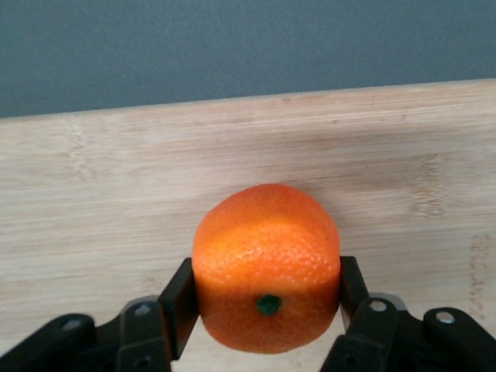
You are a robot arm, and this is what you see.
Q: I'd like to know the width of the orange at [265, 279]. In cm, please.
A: 5.8 cm
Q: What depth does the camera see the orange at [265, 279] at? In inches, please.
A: Its depth is about 5.2 in.
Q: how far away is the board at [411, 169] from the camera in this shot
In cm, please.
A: Maybe 18.9 cm.
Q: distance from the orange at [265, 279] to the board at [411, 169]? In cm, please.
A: About 10.0 cm, straight-line.
